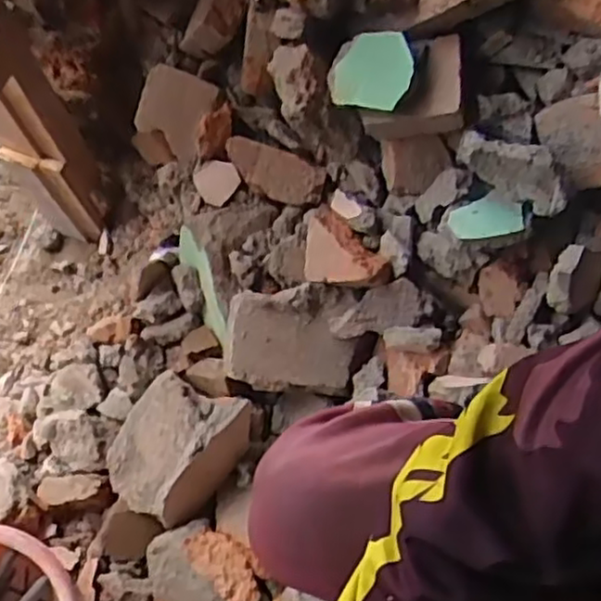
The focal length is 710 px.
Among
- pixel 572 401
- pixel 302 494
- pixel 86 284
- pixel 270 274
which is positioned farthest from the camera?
pixel 86 284

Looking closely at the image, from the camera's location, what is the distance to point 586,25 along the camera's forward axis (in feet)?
2.62

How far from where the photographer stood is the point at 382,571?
15.77 inches

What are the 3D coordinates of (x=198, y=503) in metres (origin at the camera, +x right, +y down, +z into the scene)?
(-0.123, 0.245, 0.847)

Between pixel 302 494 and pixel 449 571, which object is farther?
pixel 302 494

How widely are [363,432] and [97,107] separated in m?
0.72

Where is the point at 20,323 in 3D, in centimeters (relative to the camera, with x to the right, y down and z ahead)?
(-42.1, 3.5, 106.9)

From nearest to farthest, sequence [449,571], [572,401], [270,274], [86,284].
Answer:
[572,401] → [449,571] → [270,274] → [86,284]

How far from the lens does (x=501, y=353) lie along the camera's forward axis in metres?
0.83

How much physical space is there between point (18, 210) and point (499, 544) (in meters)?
1.05

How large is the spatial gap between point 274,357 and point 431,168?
0.32 m

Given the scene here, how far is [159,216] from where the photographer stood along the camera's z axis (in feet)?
3.51

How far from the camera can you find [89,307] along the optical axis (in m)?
1.05

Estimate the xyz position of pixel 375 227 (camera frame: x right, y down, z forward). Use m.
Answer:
(0.095, -0.092, 0.896)

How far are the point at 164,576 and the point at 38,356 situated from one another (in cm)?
38.3

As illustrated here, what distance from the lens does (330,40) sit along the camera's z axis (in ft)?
2.73

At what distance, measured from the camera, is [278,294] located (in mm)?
901

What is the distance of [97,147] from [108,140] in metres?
0.02

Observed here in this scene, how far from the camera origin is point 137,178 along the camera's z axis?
109.6cm

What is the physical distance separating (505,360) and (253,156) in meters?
0.41

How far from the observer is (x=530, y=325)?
0.84 metres

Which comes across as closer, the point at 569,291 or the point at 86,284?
the point at 569,291

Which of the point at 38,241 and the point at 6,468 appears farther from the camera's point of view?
the point at 38,241
